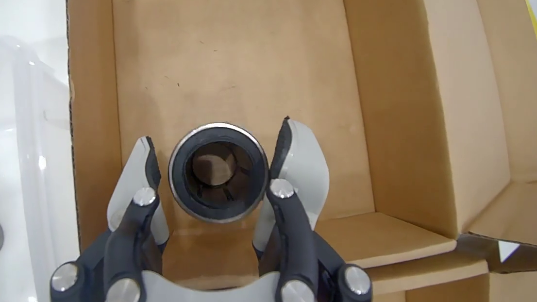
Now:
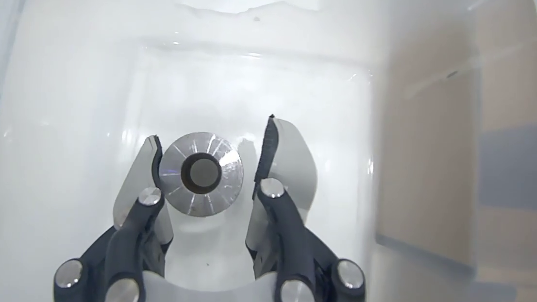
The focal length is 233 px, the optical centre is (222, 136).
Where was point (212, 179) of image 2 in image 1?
out of view
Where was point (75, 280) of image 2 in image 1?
on the gripper
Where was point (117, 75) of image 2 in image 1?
out of view
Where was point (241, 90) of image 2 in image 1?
out of view
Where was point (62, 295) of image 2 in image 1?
on the gripper
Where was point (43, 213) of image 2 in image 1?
out of view
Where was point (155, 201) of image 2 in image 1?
on the gripper
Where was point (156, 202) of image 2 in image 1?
on the gripper
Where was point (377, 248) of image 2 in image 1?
hidden
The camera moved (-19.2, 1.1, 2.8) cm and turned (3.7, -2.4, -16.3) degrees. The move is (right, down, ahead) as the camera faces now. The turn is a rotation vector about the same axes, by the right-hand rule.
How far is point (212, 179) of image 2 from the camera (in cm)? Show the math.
Match in image 1: out of view, so can't triangulate
Depth by eye ≈ 10.2 cm
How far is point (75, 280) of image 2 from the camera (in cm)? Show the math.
Match in image 1: it moves with the camera, so can't triangulate
Depth by eye ≈ 6.5 cm
